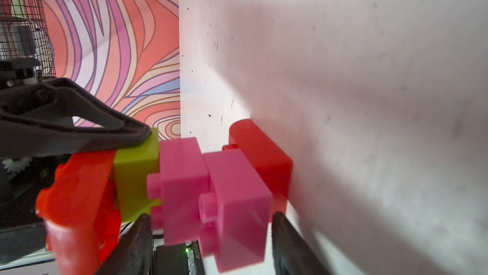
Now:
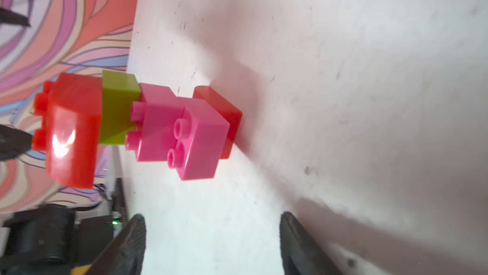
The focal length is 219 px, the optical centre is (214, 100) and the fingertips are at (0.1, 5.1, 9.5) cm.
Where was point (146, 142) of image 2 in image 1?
[171, 222]
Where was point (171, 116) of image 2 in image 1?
[195, 187]
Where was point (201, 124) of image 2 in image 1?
[228, 204]
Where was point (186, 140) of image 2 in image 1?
[216, 221]
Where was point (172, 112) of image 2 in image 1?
[194, 183]
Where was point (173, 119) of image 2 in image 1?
[197, 192]
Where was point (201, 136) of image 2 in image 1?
[231, 219]
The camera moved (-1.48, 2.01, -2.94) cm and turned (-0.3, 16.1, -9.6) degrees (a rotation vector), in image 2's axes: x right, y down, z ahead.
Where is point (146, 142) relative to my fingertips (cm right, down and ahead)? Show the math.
In image 1: (171, 222)
Lens distortion: small
Corrected for the turn = (171, 222) rotated by (0.3, -16.1, 9.6) degrees = (79, 219)
Disparity in y = 219 - 142 = 77 px
Pixels from centre = 219 - 100 = 119 px
Depth = (focal length * move down - pixels from centre * move ahead) / disparity = (219 * 2.01 - 119 * (-2.94)) / 77 = (440.19 - (-349.86)) / 77 = 790.05 / 77 = 10.3 cm
Right of the camera: about -3.2 cm
Down from the camera: about 1.8 cm
From the fingertips = (right, down, depth) - fingertips = (-3.2, 1.8, 10.3) - (0.1, 5.1, 9.5) = (-3.3, -3.3, 0.8) cm
If I closed now, would that point be between the fingertips? no
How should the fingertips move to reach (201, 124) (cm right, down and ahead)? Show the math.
In image 1: (228, 204)
Lens distortion: small
Corrected for the turn = (228, 204) rotated by (0.3, -16.1, 9.6) degrees = (148, 202)
Disparity in y = 202 - 124 = 78 px
Pixels from centre = 202 - 100 = 102 px
Depth = (focal length * move down - pixels from centre * move ahead) / disparity = (219 * 2.01 - 102 * (-2.94)) / 78 = (440.19 - (-299.88)) / 78 = 740.07 / 78 = 9.5 cm
Right of the camera = (x - centre x) * depth / focal length = (201 - 214) * 9.5 / 219 = -0.6 cm
Down from the camera = (y - centre y) * depth / focal length = (124 - 100) * 9.5 / 219 = 1.0 cm
From the fingertips = (right, down, depth) - fingertips = (-0.6, 1.0, 9.5) - (0.1, 5.1, 9.5) = (-0.7, -4.1, 0.0) cm
If I closed now, would that point be between the fingertips? no
